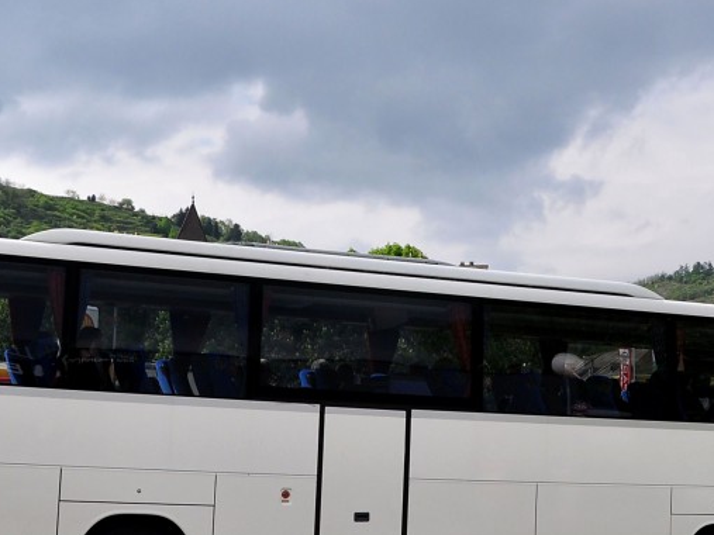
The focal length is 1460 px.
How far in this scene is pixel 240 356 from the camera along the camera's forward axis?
43.6ft

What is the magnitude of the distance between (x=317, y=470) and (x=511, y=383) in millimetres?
2254

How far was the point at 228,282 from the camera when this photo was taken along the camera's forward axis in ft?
43.8

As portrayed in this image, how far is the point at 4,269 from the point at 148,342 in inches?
55.2

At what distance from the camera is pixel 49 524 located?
12.6 m

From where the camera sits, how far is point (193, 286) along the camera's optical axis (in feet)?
43.3

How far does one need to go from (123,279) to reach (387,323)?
2586 mm

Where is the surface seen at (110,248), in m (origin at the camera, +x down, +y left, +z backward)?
(-0.17, 2.24, -13.24)

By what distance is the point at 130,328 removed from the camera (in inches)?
508

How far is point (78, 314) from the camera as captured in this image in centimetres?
1282

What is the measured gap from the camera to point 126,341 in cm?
1290

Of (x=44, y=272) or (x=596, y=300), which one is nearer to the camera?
(x=44, y=272)

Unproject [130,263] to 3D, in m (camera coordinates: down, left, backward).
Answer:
(-0.03, 2.03, -13.05)

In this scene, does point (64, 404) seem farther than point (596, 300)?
No

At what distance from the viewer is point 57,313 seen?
12.7 m

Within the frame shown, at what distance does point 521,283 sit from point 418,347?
1.44 meters

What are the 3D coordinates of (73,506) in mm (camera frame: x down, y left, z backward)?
(2054, 2438, -12654)

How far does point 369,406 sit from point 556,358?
7.03 feet

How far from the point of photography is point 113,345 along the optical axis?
1287cm

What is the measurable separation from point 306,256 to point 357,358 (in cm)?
119
